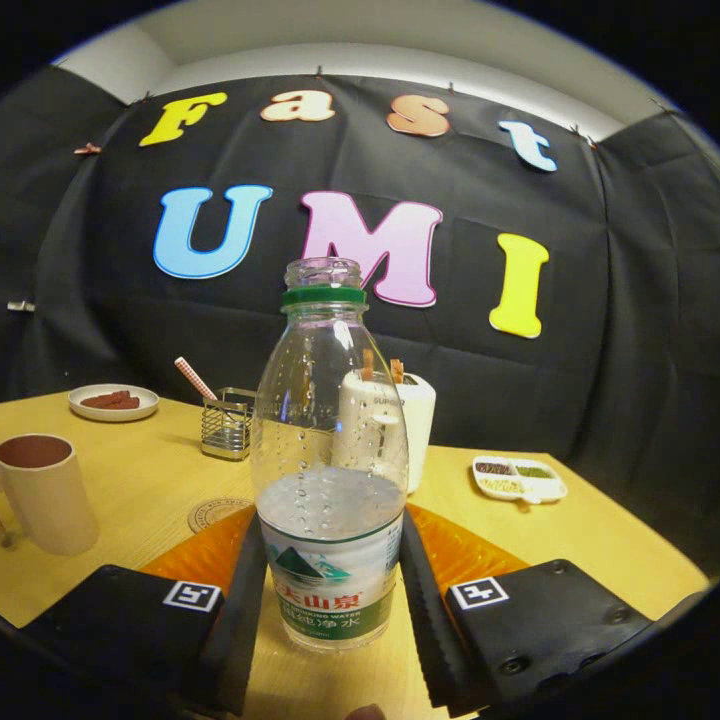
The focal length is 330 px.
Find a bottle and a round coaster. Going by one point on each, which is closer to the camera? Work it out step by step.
Bottle: at (328, 423), depth ≈ 10.4 cm
Round coaster: at (217, 508), depth ≈ 27.6 cm
Compare the depths: 10.4 < 27.6
Closer: bottle
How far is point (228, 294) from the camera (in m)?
0.701
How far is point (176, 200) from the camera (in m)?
0.697
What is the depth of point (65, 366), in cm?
75.8
